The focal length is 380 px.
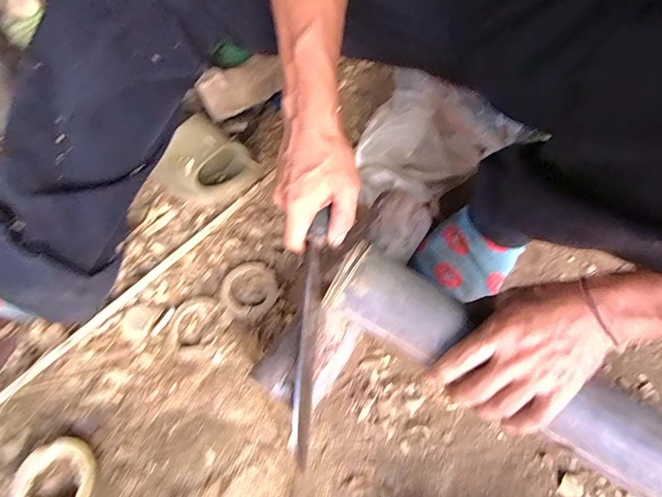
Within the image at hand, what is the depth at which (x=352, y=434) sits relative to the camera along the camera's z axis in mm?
389

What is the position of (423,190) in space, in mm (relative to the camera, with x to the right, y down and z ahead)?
(119, -75, 486)

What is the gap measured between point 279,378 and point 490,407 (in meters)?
0.185

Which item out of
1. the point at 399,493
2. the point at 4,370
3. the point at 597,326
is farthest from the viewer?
the point at 4,370

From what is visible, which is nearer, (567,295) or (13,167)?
(567,295)

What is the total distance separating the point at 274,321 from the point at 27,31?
64.0cm

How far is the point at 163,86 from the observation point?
40.7cm

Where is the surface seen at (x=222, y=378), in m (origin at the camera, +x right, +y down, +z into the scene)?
(-0.119, 0.143, 0.413)

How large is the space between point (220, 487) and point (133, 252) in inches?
11.30

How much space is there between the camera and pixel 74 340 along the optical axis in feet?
1.363

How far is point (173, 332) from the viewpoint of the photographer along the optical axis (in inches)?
17.05

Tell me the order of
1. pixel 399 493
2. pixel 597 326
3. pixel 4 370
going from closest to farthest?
pixel 597 326, pixel 399 493, pixel 4 370

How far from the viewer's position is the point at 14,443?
0.380 meters

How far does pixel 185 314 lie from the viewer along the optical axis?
44.3cm

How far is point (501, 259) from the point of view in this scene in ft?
1.460

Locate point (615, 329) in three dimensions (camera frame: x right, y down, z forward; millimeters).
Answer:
(214, 61, 283)

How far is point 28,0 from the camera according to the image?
61.0 cm

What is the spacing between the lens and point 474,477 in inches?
14.71

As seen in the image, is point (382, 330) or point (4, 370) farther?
point (4, 370)

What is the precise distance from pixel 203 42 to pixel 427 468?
1.644 feet

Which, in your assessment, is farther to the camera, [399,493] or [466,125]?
[466,125]

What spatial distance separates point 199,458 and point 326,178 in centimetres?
30.6

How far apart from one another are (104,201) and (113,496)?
29.6 centimetres
